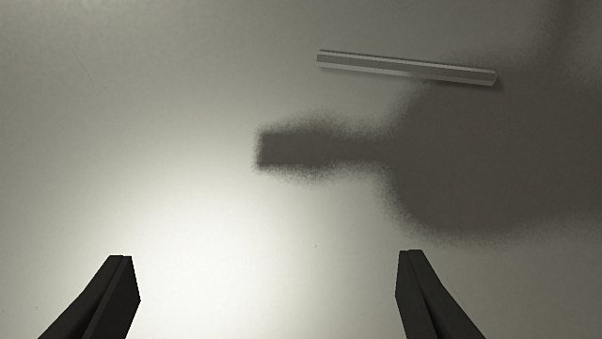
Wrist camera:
[request] In the image from the wrist camera, what shift lines the gripper up on the driver bit? (in centimetres) Roughly is fine.
[reply] right 6 centimeters / up 4 centimeters
[request] How far is point (47, 4) displaced sideways from the gripper fingers? (in centimetres) Roughly is fine.
[reply] left 12 centimeters
[request] Tell me how far the end effector's fingertips are from point (166, 213). (in centimetres) Roughly is fine.
[reply] 11 centimeters
[request] How far off are the gripper fingertips from point (446, 138)? (in centimetres) Roughly is fine.
[reply] 12 centimeters
[request] By how much should the gripper move forward to bring its tips level with the driver bit? (in centimetres) Roughly is fine.
[reply] 10 centimeters
[request] In the wrist cam view, is point (47, 4) up or down from where the gripper points, and by how much? (in centimetres) Roughly is fine.
[reply] up 7 centimeters
